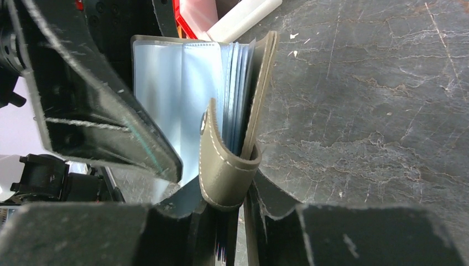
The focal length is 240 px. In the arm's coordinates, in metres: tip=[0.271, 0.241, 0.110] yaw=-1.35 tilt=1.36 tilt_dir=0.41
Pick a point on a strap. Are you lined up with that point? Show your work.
Strap: pixel (220, 166)
Spot straight below the gripper: (301, 185)
Offset right in the picture ~ 0.042 m (as if seen from straight overhead; perspective puts the point's pixel left of the landing spot)
Offset up in the picture ~ -0.023 m (as if seen from straight overhead; perspective puts the point's pixel above the landing spot)
Picture right, in the arm's axes = (cos(yaw), sin(yaw)) = (cos(-1.35), sin(-1.35)) = (0.219, -0.976)
Picture up, in the arm's axes = (-sin(yaw), cos(yaw)) = (0.976, 0.219)
Move = offset right * picture right + offset up * picture up = 0.042 * (0.219, -0.976) + (-0.023) * (0.976, 0.219) = (-0.013, -0.046) m
Goal = tip + move = (0.271, 0.241) + (-0.013, -0.046) = (0.258, 0.195) m
Length of the move = sqrt((-0.013)**2 + (-0.046)**2) = 0.048 m
Lined up (within 0.02 m)? 0.048 >= 0.02, so no
